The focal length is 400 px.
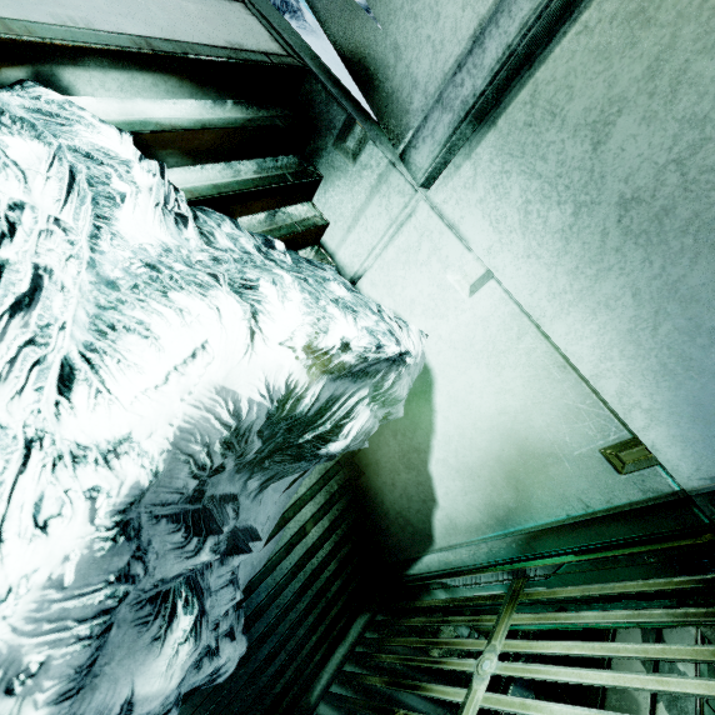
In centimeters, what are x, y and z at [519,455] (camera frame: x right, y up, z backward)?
(81, -49, -197)

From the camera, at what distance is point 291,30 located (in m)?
1.87

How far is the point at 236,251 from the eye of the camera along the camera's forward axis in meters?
1.19

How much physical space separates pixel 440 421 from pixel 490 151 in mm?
1312

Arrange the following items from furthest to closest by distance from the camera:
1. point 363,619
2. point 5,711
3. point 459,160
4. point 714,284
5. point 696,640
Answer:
point 696,640 > point 363,619 > point 459,160 > point 714,284 > point 5,711

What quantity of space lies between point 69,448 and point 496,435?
1.83 m

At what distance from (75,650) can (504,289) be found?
5.42 ft

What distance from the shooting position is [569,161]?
4.44 feet

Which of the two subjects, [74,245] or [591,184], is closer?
[74,245]

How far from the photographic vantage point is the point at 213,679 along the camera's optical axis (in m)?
1.92

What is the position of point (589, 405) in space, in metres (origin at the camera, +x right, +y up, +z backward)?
(0.97, -0.20, -1.65)

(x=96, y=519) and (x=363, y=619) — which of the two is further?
(x=363, y=619)

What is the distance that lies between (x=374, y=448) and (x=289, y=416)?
164 cm

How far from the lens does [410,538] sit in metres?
2.82

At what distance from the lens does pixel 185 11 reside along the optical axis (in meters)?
1.49

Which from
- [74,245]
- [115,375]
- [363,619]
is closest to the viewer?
[115,375]

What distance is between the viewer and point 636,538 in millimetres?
1773

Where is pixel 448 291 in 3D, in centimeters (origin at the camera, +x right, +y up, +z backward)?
(41, 30, -183)

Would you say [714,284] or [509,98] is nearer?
[714,284]

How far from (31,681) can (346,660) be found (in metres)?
3.07

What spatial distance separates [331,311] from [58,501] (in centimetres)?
67

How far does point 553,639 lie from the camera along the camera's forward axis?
4021mm

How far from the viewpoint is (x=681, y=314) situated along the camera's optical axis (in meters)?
1.34
